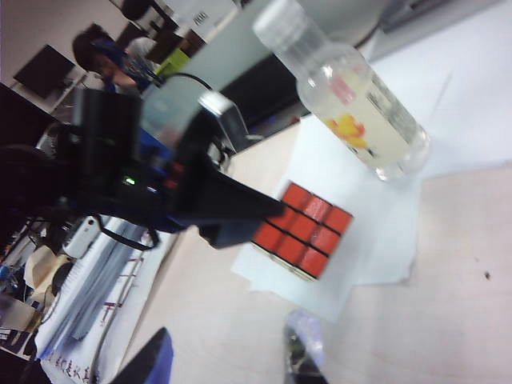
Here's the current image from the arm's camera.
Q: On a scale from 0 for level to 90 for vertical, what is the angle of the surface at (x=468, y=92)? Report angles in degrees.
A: 1
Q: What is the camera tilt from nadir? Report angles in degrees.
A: 63
